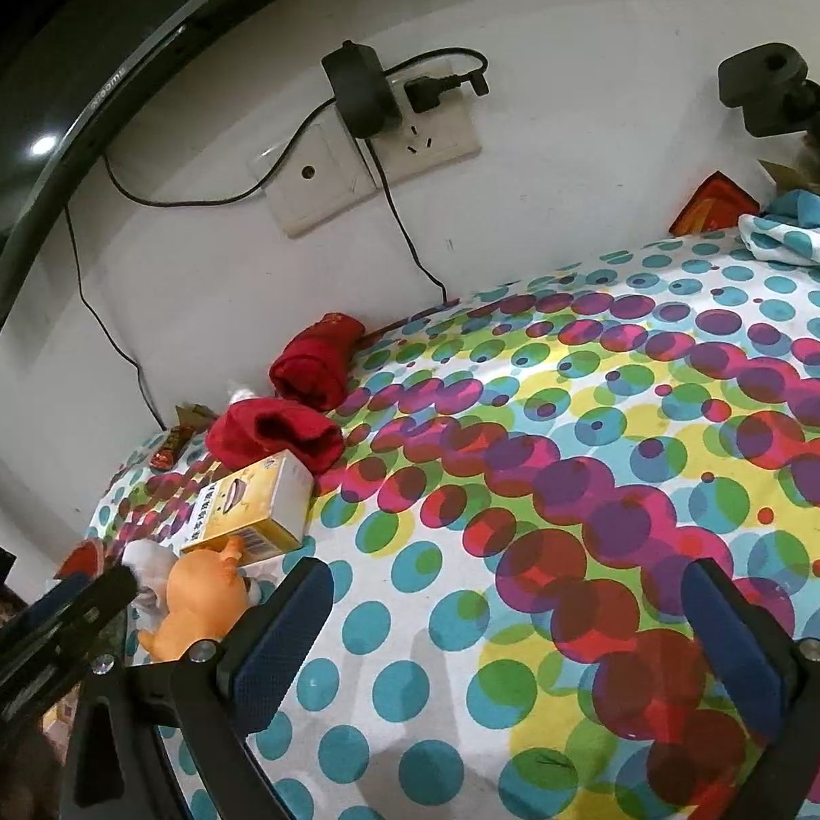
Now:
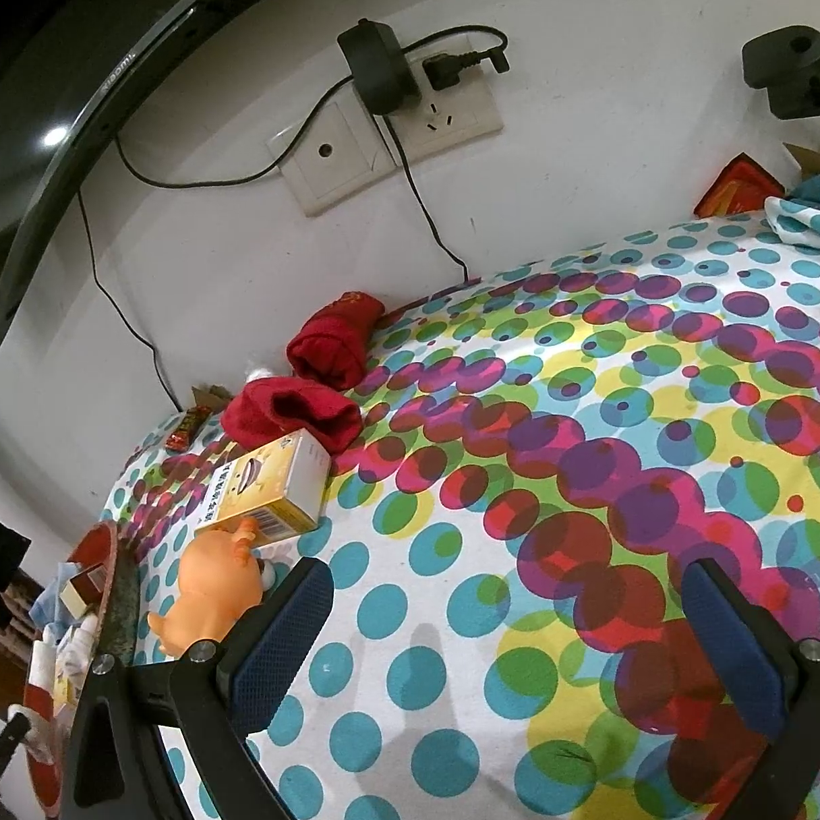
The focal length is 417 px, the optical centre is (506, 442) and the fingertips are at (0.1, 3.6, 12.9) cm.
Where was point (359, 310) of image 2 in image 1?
[340, 331]
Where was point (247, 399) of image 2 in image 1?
[231, 420]
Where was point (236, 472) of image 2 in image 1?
[221, 492]
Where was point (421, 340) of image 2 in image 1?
[400, 361]
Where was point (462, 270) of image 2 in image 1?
[440, 291]
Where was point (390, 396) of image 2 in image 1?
[370, 417]
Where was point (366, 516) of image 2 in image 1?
[349, 536]
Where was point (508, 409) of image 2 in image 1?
[486, 430]
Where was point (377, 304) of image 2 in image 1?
[358, 325]
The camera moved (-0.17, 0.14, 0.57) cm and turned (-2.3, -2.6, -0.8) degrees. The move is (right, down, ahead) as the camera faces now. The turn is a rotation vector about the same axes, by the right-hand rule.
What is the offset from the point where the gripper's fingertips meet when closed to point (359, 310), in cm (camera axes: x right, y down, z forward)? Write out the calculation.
In image 1: (340, 331)
Lens distortion: too large to triangulate
Depth by eye ≈ 29.4 cm
Right of the camera ≈ -11.3 cm
Down from the camera ≈ -10.1 cm
Offset = (right, down, depth) − fingertips = (-11.3, -10.1, 29.4) − (0.1, 3.6, 12.9) = (-11.4, -13.7, 16.5) cm
Between the fingers? no
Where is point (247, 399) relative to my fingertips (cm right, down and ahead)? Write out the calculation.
In image 1: (231, 420)
Lens distortion: too large to triangulate
Depth by eye ≈ 22.0 cm
Right of the camera ≈ -16.0 cm
Down from the camera ≈ -2.6 cm
Offset = (right, down, depth) − fingertips = (-16.0, -2.6, 22.0) − (0.1, 3.6, 12.9) = (-16.1, -6.2, 9.1) cm
Between the fingers? no
